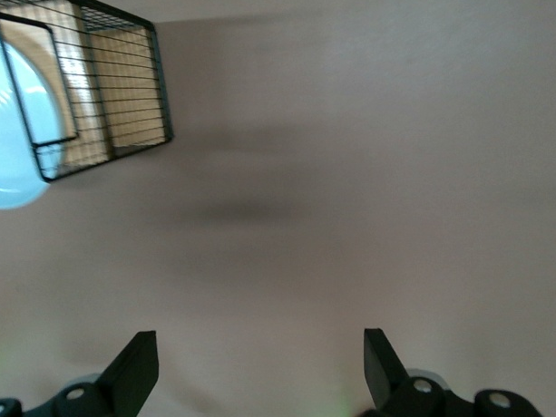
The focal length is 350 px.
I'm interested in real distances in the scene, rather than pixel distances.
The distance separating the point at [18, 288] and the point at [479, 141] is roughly 0.81 m.
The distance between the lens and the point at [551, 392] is 0.56 m.
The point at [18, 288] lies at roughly 0.65 m from the camera.
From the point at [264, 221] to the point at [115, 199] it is 0.24 m.
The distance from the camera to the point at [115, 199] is 0.56 m.
